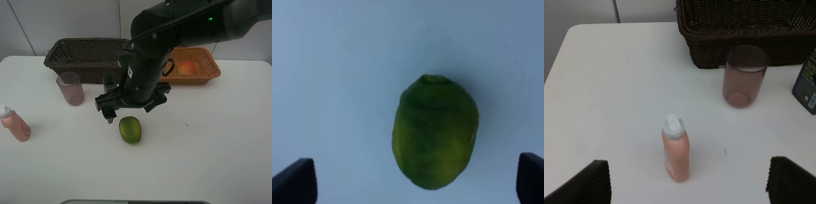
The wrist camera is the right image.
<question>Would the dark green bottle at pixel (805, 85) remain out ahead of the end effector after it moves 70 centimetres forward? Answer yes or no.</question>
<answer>No</answer>
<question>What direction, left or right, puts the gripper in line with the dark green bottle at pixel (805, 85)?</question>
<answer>Right</answer>
